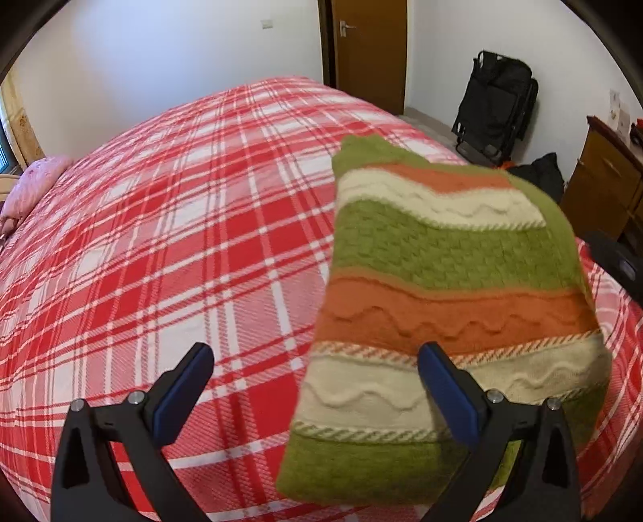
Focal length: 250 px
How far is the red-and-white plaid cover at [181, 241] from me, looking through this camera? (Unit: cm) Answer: That's 22.6 centimetres.
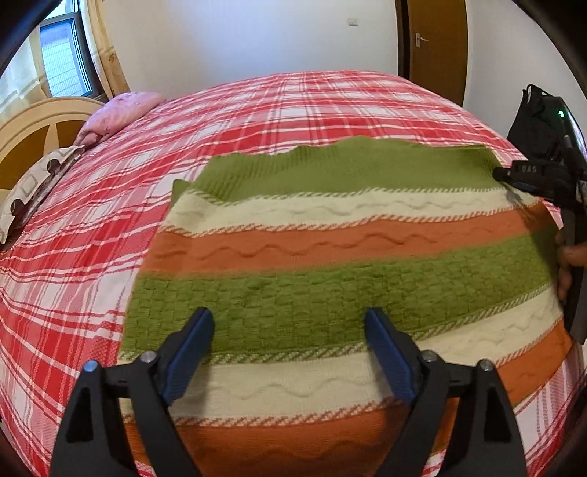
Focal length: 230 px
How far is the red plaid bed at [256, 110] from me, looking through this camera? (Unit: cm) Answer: That's 40.2 centimetres.
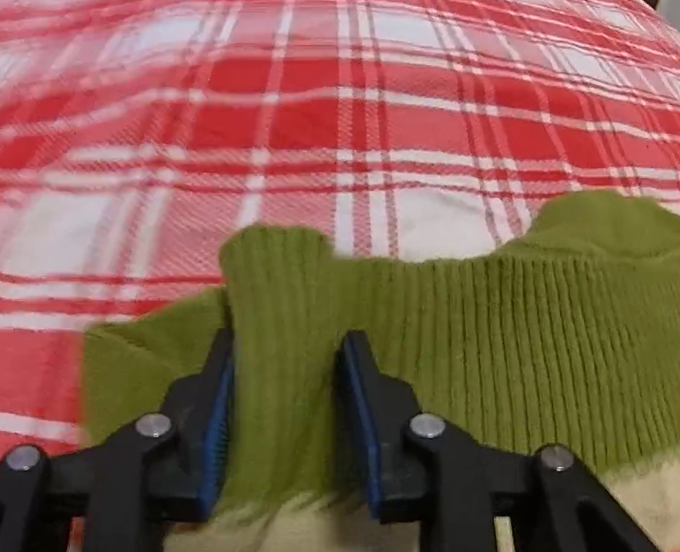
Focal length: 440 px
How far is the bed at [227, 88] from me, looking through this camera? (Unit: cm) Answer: That's 21.3 centimetres.
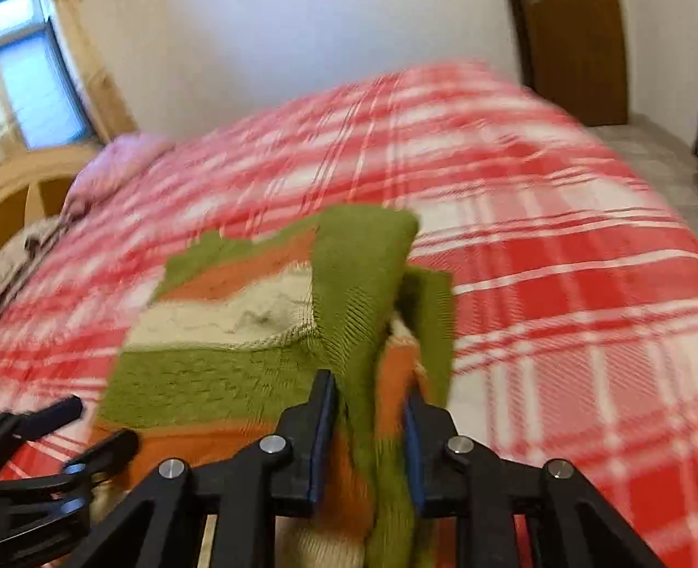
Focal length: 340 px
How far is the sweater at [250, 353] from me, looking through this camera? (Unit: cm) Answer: That's 16.2 centimetres.
